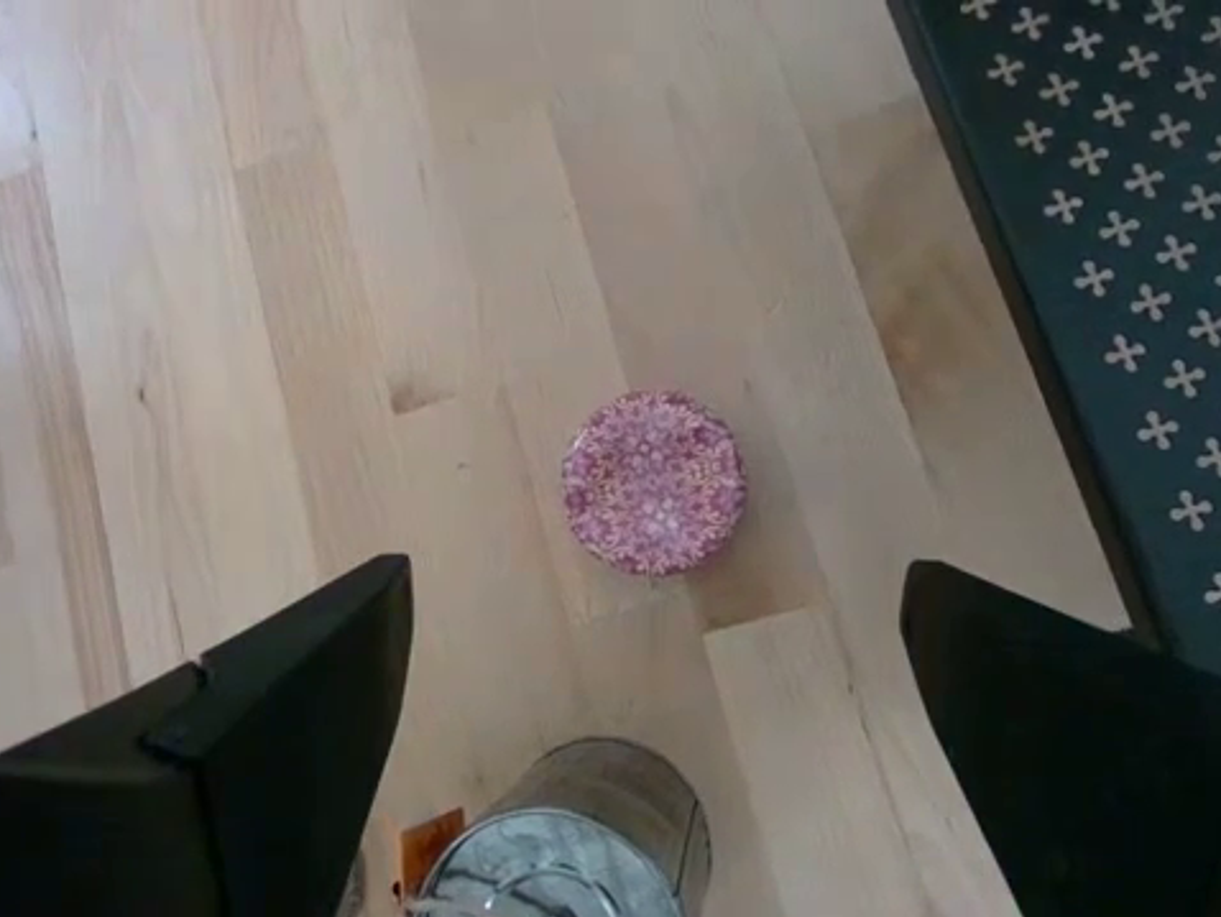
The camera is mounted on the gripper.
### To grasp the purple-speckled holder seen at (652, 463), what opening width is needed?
5.9 centimeters

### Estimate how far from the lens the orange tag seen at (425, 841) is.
24.0 centimeters

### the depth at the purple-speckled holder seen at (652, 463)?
27.5 centimeters

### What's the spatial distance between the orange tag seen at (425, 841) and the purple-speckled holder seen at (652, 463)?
13.4 centimeters

